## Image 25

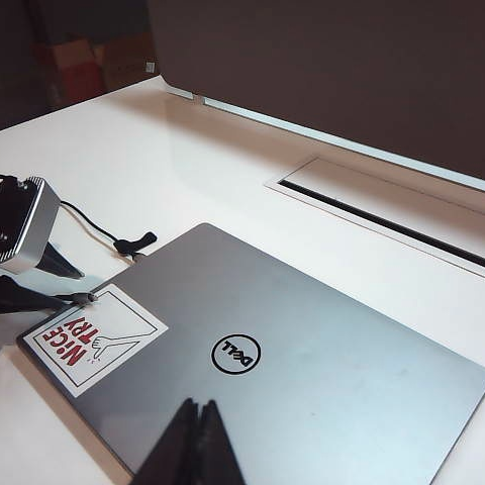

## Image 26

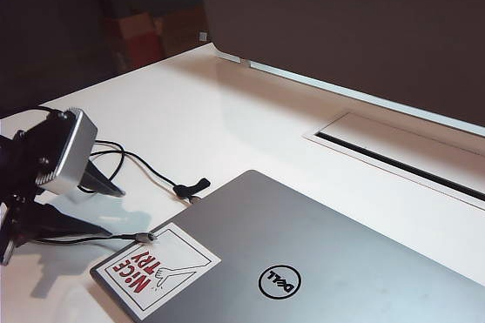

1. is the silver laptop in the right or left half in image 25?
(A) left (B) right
(B) right
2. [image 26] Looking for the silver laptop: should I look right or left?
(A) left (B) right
(B) right
